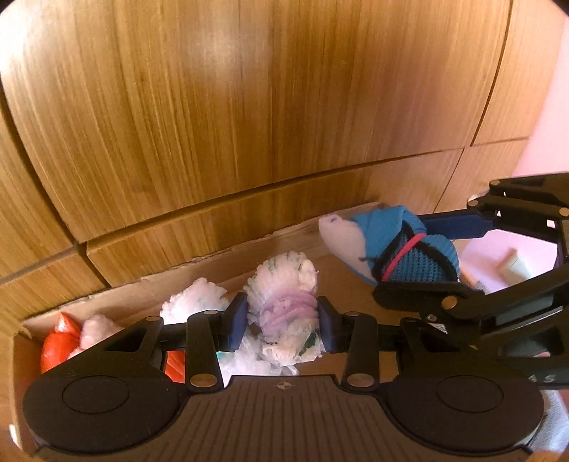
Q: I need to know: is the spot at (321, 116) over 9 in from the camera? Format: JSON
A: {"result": false}
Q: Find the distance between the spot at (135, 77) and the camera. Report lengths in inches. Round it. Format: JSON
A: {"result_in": 4}
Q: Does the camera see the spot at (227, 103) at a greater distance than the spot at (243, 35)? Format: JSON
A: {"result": true}
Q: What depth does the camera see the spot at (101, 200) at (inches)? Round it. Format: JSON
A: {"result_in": 5}
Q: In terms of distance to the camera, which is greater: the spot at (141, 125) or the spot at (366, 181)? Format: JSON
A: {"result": "spot at (366, 181)"}
